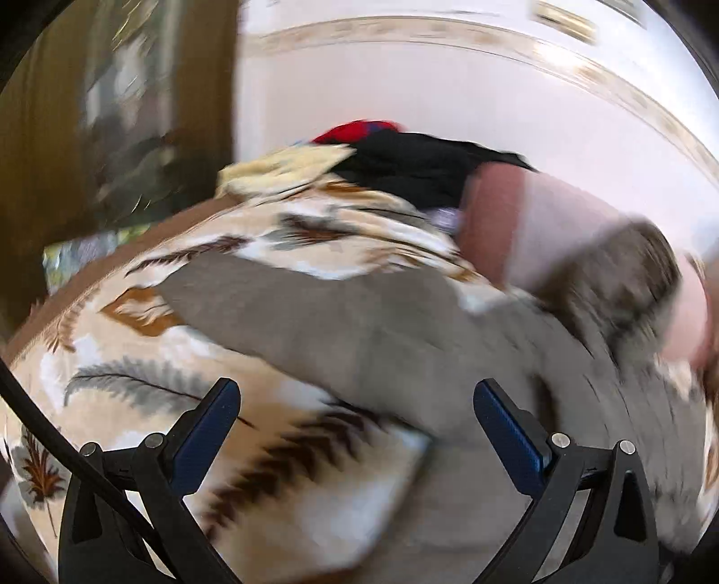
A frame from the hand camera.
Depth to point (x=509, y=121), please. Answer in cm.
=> 53.8 cm
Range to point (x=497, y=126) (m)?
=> 0.563 m
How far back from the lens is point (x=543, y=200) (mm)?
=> 422 mm
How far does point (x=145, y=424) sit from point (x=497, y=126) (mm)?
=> 899 mm
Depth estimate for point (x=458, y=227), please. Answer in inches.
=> 21.1 in
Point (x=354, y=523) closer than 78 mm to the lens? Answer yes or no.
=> no
